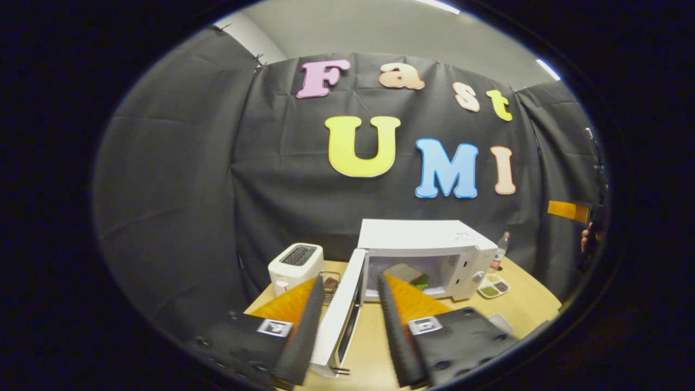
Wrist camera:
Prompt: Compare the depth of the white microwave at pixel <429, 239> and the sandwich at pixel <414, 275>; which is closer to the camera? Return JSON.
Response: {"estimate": "white microwave"}

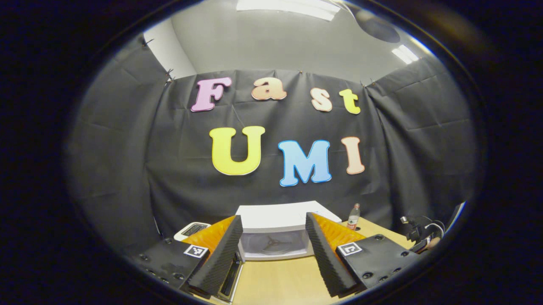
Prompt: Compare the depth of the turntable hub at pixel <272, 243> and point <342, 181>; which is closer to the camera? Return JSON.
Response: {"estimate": "turntable hub at pixel <272, 243>"}

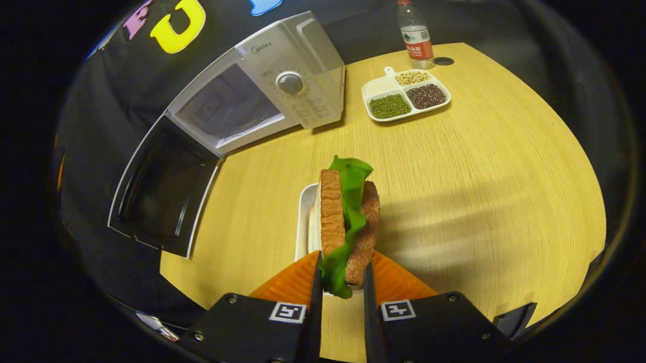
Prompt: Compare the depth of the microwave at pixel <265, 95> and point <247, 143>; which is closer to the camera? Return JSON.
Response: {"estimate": "microwave at pixel <265, 95>"}

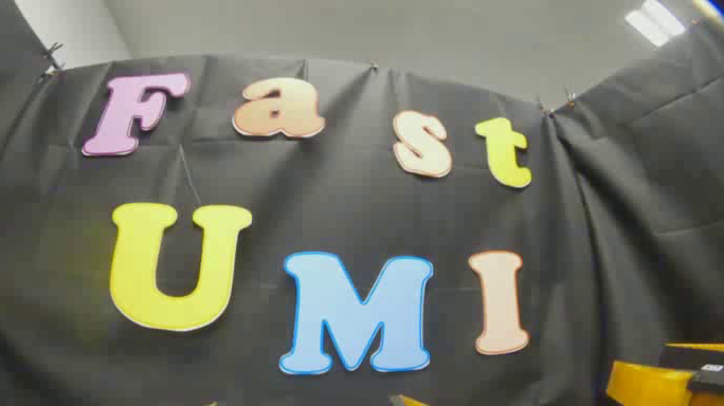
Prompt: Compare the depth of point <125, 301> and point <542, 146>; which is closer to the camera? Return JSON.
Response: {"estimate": "point <125, 301>"}

